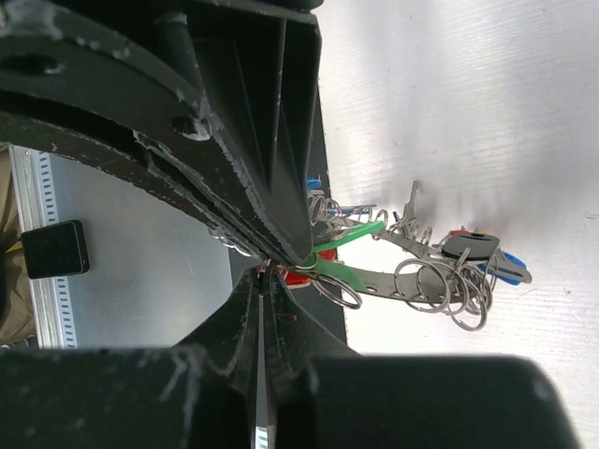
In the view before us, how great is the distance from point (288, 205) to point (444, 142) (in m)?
0.233

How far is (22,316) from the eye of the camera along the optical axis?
803 mm

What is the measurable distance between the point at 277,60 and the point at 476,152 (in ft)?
0.818

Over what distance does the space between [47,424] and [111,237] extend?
0.561 meters

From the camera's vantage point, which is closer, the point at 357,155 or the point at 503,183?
the point at 503,183

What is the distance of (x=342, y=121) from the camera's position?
36.5cm

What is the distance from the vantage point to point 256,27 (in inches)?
4.23

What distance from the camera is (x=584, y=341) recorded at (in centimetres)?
30.0

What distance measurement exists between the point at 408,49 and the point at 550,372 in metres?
0.270

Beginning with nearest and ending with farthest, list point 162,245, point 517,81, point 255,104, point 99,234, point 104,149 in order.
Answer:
point 104,149, point 255,104, point 517,81, point 162,245, point 99,234

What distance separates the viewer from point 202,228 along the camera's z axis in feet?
1.495

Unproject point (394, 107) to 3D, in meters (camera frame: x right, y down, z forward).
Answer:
(0.078, -0.097, 0.342)

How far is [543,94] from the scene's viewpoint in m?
0.294

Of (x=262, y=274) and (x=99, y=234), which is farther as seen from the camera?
(x=99, y=234)

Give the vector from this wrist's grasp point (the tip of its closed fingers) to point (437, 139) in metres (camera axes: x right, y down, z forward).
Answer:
(0.122, -0.086, 0.181)

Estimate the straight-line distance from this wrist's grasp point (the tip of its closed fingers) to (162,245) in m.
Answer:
0.376

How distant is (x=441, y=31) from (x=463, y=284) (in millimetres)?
204

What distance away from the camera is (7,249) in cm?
81.9

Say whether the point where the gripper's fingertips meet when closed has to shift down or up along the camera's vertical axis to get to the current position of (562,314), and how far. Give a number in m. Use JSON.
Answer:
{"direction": "down", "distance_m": 0.046}

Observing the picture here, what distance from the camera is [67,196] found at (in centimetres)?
57.6

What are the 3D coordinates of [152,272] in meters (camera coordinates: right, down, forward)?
(-0.190, 0.062, 0.505)

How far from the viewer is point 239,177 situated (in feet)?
0.348

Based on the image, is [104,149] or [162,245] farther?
[162,245]

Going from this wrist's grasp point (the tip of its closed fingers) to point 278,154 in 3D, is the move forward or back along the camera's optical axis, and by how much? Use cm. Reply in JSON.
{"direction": "back", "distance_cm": 1.9}

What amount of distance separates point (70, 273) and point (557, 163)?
0.600m

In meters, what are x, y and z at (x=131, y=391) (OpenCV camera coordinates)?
(-0.013, 0.013, 0.030)

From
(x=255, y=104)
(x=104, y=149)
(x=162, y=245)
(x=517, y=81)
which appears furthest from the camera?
(x=162, y=245)
